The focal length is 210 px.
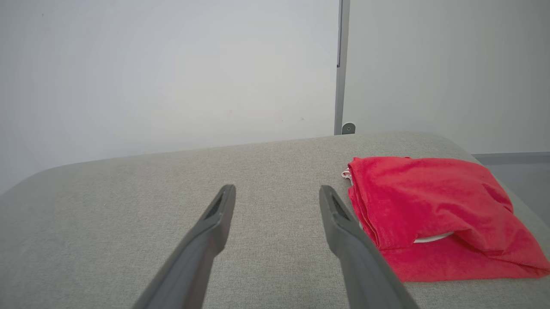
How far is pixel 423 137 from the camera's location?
44.1cm

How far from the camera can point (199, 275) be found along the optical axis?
0.217ft

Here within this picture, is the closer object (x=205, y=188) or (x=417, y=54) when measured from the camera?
(x=205, y=188)

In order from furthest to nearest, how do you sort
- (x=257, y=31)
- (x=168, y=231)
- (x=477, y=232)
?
(x=257, y=31), (x=168, y=231), (x=477, y=232)

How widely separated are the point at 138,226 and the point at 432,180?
0.42m

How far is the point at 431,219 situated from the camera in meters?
0.22

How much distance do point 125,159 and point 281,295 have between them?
0.50 metres

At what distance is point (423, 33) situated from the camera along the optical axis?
54.9 cm

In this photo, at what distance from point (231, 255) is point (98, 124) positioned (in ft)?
2.29

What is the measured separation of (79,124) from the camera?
2.206 feet

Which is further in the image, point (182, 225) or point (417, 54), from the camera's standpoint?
point (417, 54)

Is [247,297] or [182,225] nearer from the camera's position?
[247,297]

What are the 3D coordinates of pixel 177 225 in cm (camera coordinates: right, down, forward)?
(-14.3, 10.6, 31.1)

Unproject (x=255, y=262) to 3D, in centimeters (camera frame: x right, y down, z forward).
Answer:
(-2.3, 13.1, 25.3)

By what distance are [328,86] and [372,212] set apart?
44.7 centimetres

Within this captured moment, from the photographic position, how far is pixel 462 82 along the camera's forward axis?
61.7cm

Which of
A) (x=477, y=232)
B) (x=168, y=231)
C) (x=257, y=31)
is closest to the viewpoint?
(x=477, y=232)

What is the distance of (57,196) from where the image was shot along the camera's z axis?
434 mm

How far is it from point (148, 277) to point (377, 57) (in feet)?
2.28

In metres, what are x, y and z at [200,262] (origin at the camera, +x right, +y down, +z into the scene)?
(-0.024, 0.035, 0.068)

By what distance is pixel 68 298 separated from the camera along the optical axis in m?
0.25

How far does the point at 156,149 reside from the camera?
728 millimetres

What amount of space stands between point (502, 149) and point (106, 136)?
55.62 inches
